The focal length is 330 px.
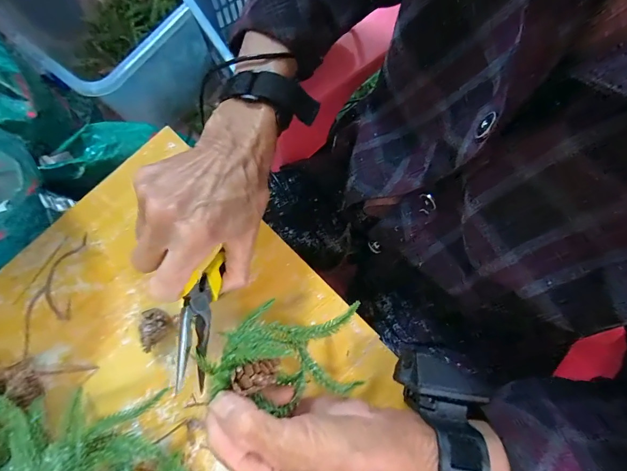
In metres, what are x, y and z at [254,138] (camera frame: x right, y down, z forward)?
(-0.042, -0.069, 0.235)

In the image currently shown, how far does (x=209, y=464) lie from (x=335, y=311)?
0.165m

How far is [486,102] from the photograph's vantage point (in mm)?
220

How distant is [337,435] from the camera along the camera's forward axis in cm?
18.8

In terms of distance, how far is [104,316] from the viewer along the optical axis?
11.86 inches

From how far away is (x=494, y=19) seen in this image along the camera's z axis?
0.205 metres

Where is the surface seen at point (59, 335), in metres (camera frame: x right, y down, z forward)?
(-0.231, 0.091, 0.298)

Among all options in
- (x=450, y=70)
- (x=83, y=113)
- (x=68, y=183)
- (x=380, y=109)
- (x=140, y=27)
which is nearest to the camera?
(x=450, y=70)

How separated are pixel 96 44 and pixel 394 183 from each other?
949 mm

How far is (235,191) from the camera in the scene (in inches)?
8.87

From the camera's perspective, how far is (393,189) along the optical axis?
1.010 ft

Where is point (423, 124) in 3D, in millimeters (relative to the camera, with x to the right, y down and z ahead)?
(91, -92, 275)

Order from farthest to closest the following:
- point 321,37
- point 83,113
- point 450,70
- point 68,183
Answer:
point 83,113, point 68,183, point 321,37, point 450,70

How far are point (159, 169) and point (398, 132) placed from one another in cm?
20.4

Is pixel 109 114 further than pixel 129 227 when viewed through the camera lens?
Yes

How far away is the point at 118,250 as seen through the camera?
12.35 inches

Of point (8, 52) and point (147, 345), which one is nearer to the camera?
point (147, 345)

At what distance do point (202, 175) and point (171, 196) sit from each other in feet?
0.082

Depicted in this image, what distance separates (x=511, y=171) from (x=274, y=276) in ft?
0.683

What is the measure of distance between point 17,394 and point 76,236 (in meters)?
0.139

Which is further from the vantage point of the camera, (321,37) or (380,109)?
(380,109)

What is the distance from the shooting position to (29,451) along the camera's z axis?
0.222 m

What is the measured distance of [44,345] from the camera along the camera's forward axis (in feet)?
0.967
